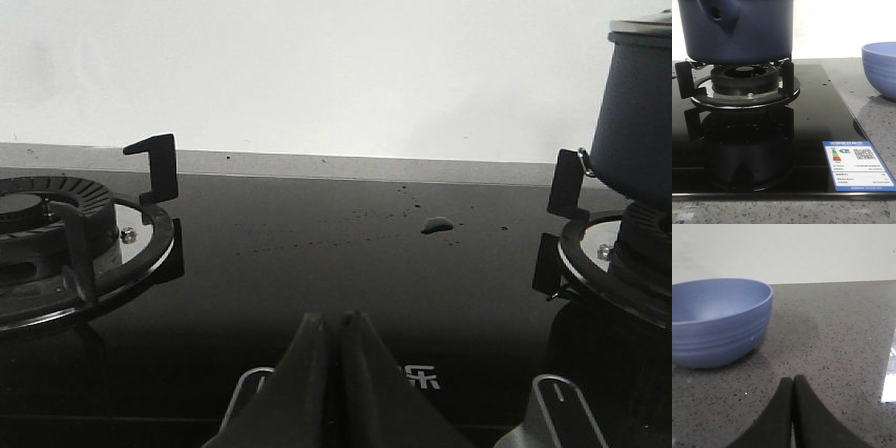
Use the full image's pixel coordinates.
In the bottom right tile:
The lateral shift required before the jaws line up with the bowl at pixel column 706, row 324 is 7.2 centimetres to the left.
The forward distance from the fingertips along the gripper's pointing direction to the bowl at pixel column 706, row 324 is 8.2 centimetres.
